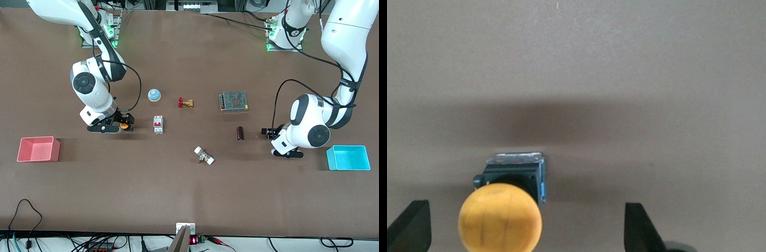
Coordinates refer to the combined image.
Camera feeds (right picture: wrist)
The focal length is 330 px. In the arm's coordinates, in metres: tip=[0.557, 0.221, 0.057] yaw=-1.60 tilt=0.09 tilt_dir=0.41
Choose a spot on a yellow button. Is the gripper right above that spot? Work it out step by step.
Yellow button: at (500, 225)
Where the gripper would land: (530, 211)
Error right in the picture ≈ -0.013 m
Error up in the picture ≈ -0.001 m
Picture right, in the arm's axes = (cos(yaw), sin(yaw)) = (cos(-1.60), sin(-1.60)) = (-0.029, -1.000)
Picture up, in the arm's axes = (-sin(yaw), cos(yaw)) = (1.000, -0.029)
Move = error right × picture right + error up × picture up = -0.013 × (-0.029, -1.000) + (-0.001) × (1.000, -0.029) = (-0.001, 0.013) m
Target = tip + move = (0.557, 0.221) + (-0.001, 0.013) = (0.556, 0.234) m
Length of the move = √((-0.001)² + 0.013²) = 0.013 m
Lined up (within 0.02 m)? 0.013 < 0.02, so yes
